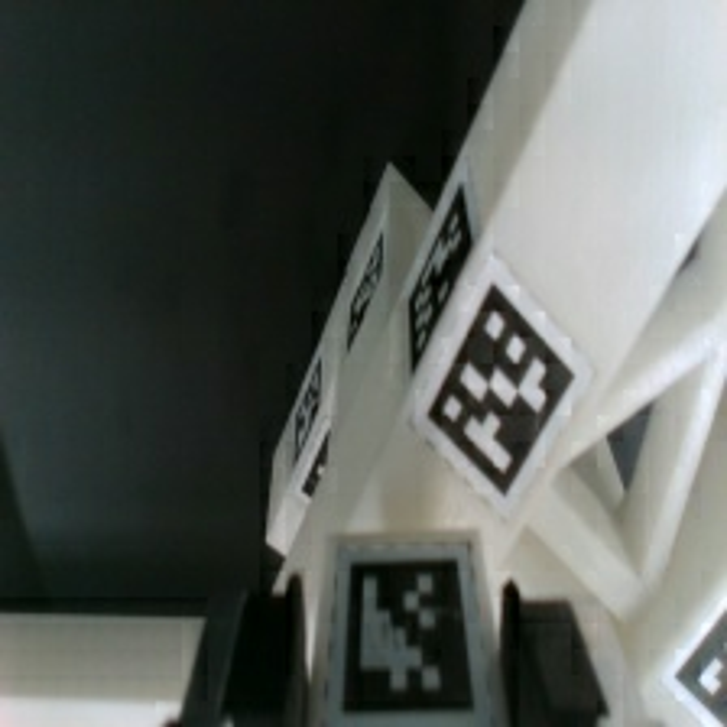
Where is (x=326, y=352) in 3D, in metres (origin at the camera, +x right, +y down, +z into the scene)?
(-0.016, -0.001, 0.198)

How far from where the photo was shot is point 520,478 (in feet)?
0.335

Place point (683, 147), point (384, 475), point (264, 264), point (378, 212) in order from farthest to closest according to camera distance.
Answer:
point (264, 264) → point (378, 212) → point (384, 475) → point (683, 147)

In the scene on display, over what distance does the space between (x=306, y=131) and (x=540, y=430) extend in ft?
0.382

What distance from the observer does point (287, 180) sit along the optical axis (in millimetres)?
191

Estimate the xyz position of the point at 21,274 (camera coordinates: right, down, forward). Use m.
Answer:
(-0.140, -0.019, 0.207)

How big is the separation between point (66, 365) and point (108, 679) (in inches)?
3.34

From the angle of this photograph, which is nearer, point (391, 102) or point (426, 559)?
point (426, 559)

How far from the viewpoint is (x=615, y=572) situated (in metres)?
0.118

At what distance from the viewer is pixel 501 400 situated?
9.7 cm

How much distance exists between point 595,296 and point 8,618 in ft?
0.951

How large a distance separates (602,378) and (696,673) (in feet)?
0.172

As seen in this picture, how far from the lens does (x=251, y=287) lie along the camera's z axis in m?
0.205

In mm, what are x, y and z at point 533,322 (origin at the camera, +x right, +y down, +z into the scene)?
(30, -4, 93)

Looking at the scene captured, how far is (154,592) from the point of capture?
0.255 metres

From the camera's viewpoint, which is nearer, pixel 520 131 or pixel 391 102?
pixel 520 131

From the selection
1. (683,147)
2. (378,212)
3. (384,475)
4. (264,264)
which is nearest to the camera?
(683,147)

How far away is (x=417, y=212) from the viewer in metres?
0.181

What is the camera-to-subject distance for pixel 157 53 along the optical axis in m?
0.180

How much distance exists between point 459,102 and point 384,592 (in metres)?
0.125

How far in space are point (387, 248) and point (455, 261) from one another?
6.0 centimetres

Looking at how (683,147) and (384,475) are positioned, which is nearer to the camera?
(683,147)

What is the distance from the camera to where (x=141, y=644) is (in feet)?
0.807
